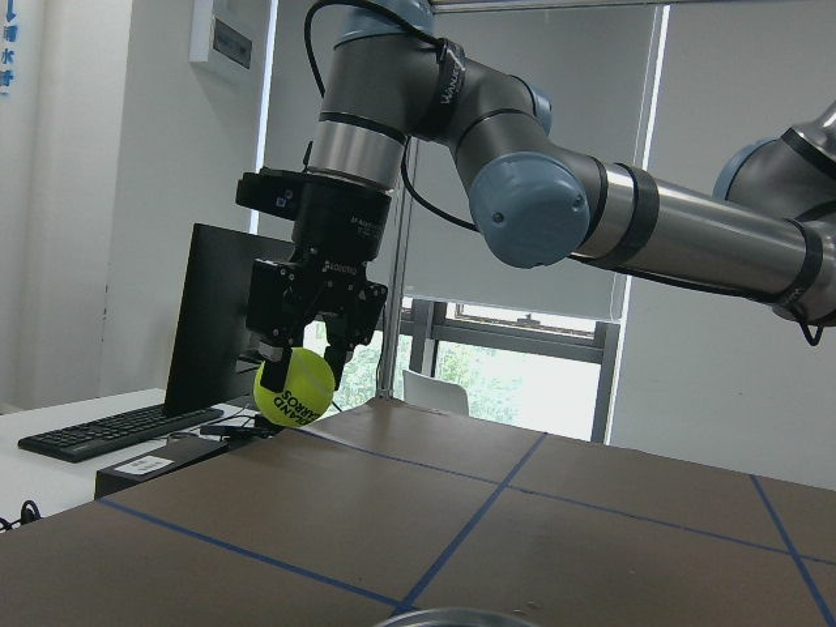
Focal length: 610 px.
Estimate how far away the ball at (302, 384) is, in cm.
51.4
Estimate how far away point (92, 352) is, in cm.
219.4
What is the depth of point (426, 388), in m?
2.139
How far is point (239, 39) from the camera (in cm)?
261.4
